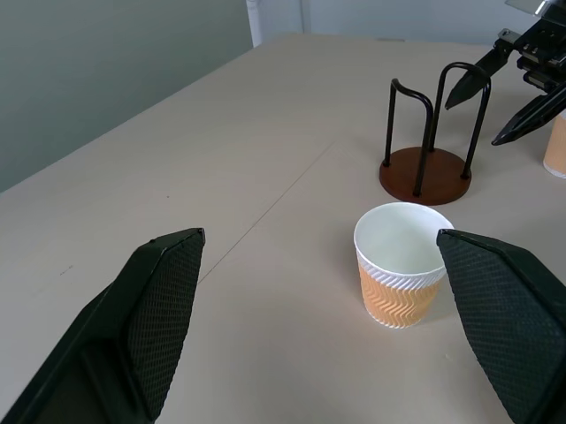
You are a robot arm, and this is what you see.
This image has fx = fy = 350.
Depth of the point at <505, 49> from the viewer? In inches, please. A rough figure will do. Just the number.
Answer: 14
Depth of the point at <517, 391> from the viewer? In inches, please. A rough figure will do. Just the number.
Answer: 3
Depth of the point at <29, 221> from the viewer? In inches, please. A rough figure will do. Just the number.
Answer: 19
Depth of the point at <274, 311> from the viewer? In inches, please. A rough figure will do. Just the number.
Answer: 13
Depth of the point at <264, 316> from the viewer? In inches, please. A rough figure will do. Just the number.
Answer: 12
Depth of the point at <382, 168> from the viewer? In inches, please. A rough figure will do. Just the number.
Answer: 17
